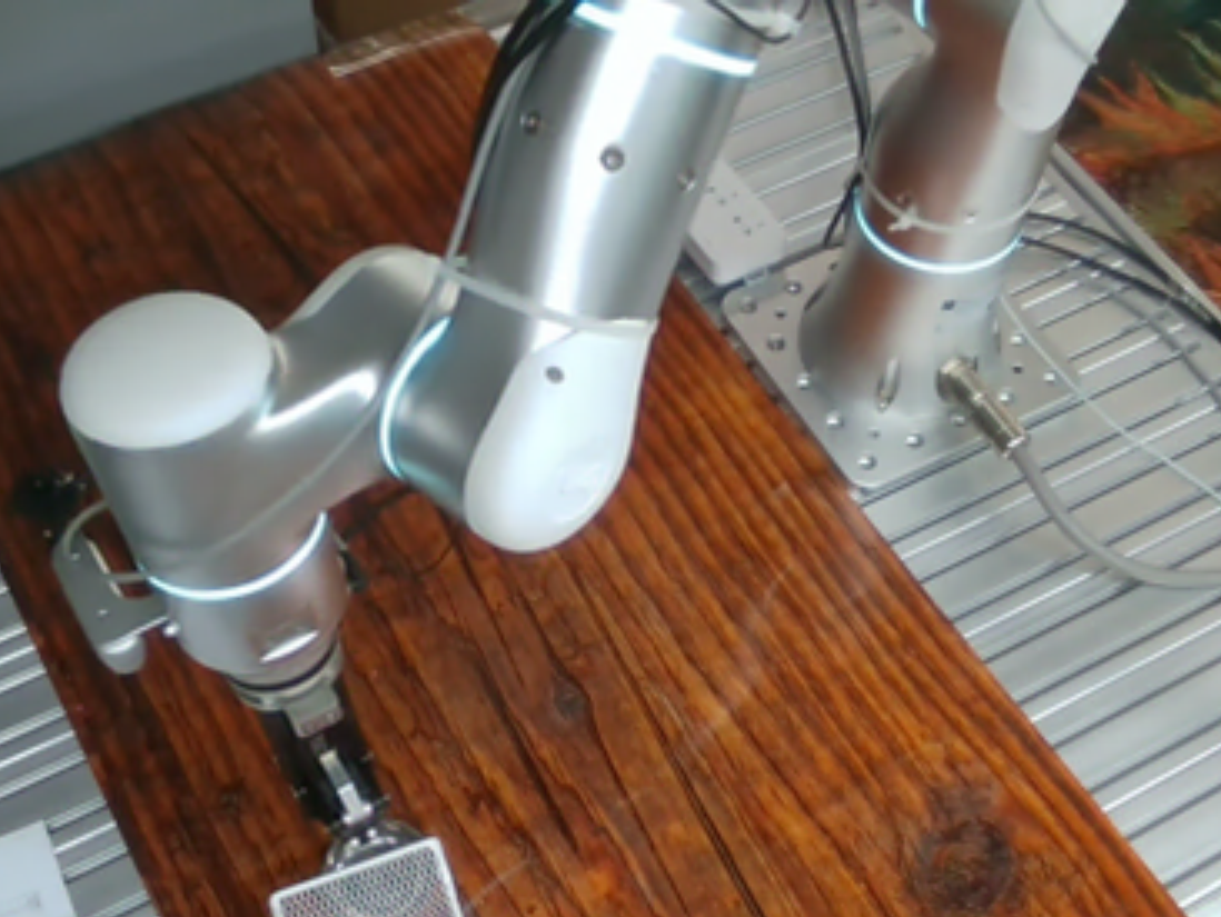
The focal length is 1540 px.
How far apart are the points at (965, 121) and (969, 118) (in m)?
0.004
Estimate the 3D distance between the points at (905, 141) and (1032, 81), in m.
0.108
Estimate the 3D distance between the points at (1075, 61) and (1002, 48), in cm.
6.4
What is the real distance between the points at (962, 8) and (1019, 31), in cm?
3.9
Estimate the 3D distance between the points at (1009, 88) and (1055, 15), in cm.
6.3
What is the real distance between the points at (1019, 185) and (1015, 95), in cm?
9.6
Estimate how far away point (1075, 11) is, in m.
0.908
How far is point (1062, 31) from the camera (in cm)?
91.5
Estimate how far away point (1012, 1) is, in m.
0.905
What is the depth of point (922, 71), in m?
1.006
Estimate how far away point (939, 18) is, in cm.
95.0
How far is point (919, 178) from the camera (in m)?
1.049
